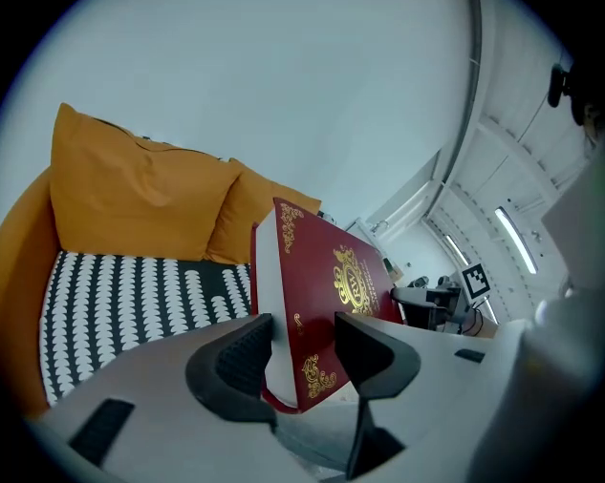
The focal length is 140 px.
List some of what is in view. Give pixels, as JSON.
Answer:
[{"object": "book", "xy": [331, 284]}]

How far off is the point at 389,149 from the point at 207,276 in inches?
50.80

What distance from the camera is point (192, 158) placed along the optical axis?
0.920 feet

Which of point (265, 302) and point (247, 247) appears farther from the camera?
point (247, 247)

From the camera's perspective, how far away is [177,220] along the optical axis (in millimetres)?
293

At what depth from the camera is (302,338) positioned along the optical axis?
0.281ft

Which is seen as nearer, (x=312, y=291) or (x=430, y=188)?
(x=312, y=291)

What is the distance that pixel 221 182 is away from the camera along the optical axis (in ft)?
1.129

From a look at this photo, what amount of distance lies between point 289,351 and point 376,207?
176.0 centimetres

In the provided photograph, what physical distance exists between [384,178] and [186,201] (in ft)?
4.555

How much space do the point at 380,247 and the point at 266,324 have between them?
4.995ft

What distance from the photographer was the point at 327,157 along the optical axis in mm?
684

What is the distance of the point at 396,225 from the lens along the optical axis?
3.440 m

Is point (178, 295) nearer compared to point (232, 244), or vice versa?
point (178, 295)

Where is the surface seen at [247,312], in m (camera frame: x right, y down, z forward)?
(-0.192, 0.247, 0.451)

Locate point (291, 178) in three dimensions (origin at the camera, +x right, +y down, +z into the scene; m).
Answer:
(-0.051, -0.314, 0.677)

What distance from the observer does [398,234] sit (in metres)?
4.383

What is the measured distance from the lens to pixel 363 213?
149.3cm
